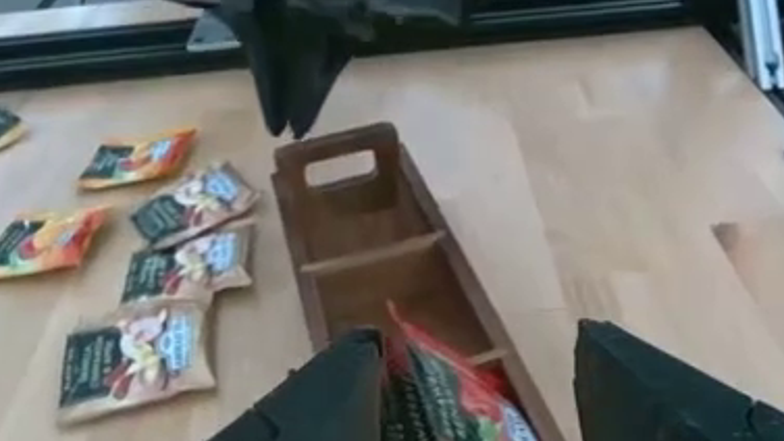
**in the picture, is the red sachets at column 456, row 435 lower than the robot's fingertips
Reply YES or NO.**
YES.

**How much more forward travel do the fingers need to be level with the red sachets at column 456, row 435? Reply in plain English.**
Projected onto the approach axis, the distance from the fingertips to the red sachets at column 456, row 435 comes to 3.0 inches.

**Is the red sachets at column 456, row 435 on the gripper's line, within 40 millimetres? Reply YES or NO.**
NO

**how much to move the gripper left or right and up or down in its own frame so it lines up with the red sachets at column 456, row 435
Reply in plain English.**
The in-plane displacement from the gripper axis to the red sachets at column 456, row 435 amounts to 0.2 inches to the right and 3.0 inches down.

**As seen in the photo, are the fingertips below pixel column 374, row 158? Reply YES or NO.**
YES.

